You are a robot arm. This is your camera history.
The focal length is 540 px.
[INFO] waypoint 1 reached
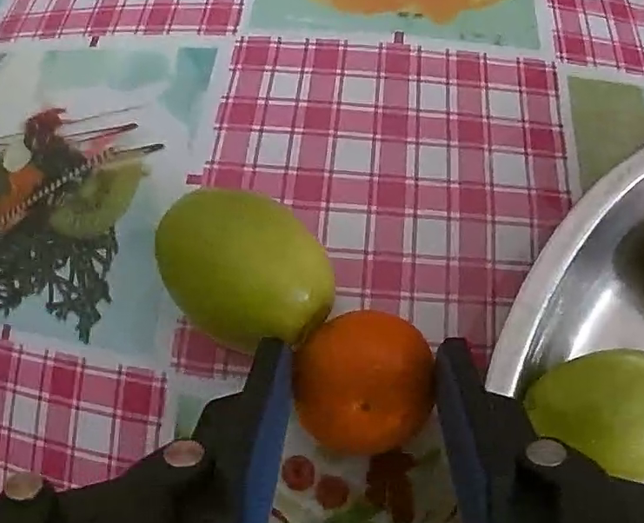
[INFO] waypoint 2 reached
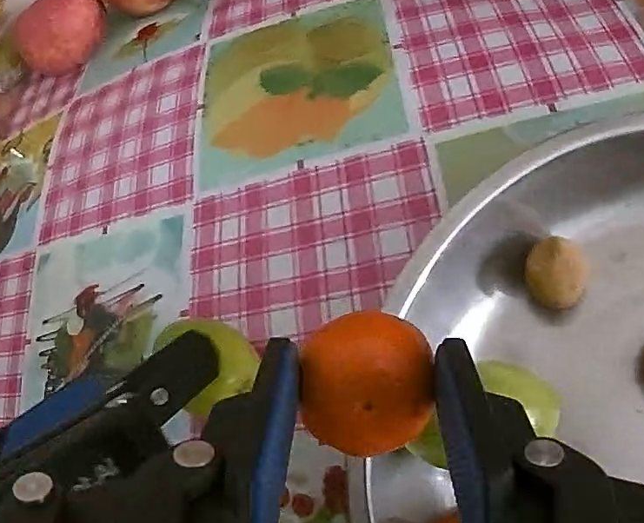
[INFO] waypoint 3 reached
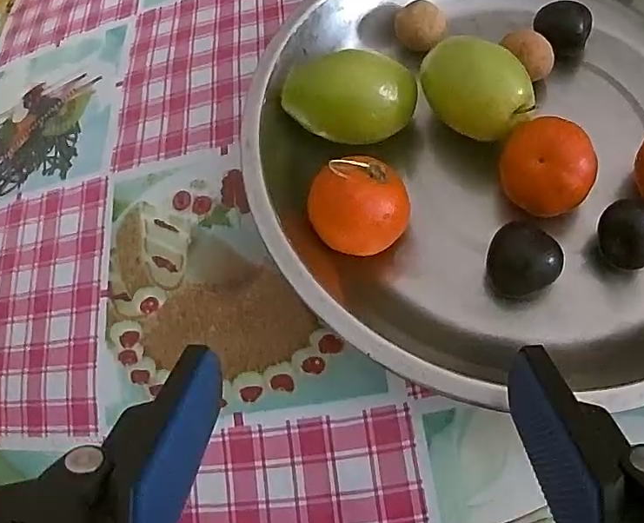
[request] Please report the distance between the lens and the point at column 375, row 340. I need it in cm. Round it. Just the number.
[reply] 16
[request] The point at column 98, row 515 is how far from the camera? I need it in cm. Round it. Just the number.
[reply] 7
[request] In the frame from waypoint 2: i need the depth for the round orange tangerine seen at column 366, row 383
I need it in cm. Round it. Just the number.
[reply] 12
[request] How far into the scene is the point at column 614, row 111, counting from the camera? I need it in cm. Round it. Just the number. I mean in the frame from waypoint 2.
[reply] 21
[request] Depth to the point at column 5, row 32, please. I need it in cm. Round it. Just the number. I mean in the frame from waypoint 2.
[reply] 38
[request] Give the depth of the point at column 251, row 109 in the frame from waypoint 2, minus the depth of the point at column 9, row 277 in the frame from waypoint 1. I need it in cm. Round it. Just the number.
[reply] 12
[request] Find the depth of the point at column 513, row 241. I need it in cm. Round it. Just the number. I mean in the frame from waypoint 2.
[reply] 19
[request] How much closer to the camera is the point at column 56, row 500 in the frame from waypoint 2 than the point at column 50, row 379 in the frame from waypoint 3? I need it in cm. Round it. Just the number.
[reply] 14
